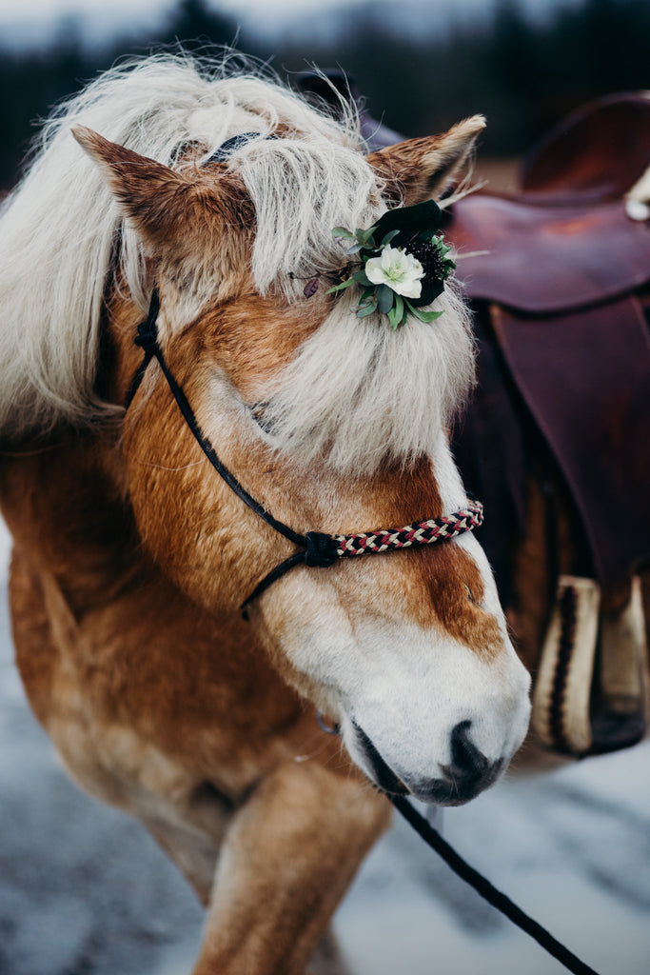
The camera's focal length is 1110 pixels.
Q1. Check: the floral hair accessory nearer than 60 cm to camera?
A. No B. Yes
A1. A

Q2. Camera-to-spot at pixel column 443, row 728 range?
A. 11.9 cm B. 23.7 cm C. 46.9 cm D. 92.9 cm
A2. D

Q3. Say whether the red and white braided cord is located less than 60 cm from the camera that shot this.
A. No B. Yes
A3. A

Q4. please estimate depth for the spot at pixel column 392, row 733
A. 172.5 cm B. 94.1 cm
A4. B

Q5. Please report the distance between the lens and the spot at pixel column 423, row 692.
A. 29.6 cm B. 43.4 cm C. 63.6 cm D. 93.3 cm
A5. D

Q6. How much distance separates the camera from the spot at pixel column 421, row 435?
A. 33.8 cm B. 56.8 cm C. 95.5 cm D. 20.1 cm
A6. C

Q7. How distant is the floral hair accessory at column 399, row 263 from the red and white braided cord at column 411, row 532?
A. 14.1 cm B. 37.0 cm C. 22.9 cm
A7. C

